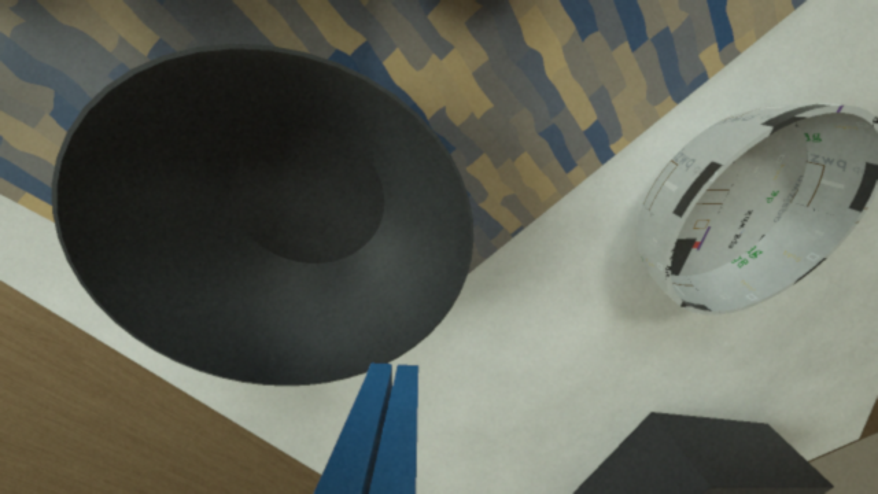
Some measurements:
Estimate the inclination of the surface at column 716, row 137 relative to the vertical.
about 12 deg

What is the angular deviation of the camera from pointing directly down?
about 32 deg

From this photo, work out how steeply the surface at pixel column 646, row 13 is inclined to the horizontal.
about 0 deg

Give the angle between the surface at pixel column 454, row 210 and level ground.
about 71 deg

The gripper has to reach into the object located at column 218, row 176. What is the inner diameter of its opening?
about 12.0 centimetres

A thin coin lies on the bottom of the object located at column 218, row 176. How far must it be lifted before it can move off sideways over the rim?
about 4.8 centimetres

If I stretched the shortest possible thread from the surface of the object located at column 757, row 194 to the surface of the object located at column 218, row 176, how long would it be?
about 11.0 centimetres

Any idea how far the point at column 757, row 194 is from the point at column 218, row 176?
about 28.2 centimetres

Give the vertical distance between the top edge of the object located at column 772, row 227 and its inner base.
about 2.9 centimetres

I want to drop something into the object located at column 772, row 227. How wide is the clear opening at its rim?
about 11.2 centimetres

